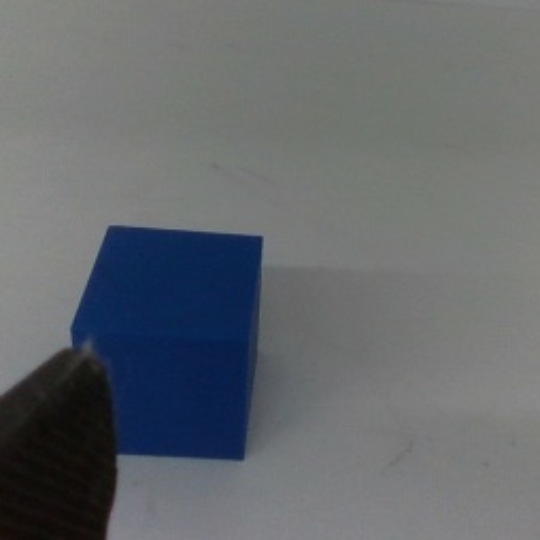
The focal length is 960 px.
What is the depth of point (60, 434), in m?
0.099
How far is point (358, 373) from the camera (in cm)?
33.6
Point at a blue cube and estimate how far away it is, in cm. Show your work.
Pixel: (173, 343)
Edges: (156, 456), (171, 231)
Size in pixels = sqrt((171 - 156)**2 + (456 - 231)**2) = 225 px
Physical size ~ 6.9 cm
Distance from the camera = focal length * physical size / size in pixels = 960 * 6.9 / 225 = 29.4 cm
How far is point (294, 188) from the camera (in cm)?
43.8
